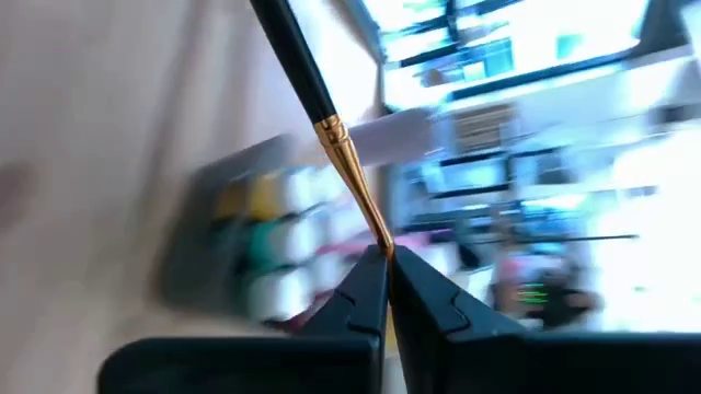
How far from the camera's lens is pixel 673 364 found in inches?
1.39

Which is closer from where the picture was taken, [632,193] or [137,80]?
[137,80]

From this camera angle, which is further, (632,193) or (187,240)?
(632,193)

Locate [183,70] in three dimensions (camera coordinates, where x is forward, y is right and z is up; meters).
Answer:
(0.283, -0.140, 0.101)

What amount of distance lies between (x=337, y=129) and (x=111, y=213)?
0.670 feet

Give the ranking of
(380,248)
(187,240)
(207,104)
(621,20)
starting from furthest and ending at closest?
(621,20) > (207,104) > (187,240) > (380,248)

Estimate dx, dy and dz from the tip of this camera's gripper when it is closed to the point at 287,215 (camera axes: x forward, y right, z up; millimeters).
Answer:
(127, -57, 6)

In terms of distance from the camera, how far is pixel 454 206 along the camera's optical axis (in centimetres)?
348.8

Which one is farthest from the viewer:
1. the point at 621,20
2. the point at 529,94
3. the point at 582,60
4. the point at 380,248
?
the point at 529,94

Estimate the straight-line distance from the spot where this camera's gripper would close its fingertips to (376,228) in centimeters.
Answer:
1.6

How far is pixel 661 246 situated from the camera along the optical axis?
11.785 ft

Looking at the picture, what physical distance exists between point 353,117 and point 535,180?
3218 mm

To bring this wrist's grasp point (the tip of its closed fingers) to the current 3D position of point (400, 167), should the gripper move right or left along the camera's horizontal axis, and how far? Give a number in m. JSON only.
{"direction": "right", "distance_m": 0.070}

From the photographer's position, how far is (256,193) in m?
0.235

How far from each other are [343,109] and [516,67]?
4.017m

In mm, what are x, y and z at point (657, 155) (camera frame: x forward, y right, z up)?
(3746, 3201, 431)

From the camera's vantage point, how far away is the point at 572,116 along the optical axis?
4074 millimetres

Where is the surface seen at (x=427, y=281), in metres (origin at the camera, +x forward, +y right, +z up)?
(0.078, 0.015, -0.019)

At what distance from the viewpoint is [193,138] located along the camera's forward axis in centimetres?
28.5

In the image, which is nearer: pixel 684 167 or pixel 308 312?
pixel 308 312

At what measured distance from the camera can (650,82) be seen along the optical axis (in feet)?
11.935

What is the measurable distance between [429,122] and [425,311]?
0.433 meters

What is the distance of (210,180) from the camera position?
27.1 centimetres

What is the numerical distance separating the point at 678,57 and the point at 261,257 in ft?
15.614

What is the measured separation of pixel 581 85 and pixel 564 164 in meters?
1.249

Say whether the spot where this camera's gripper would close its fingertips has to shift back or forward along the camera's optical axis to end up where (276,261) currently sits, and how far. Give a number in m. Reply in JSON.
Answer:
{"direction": "forward", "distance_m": 0.117}

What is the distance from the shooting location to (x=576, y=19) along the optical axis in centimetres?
346.3
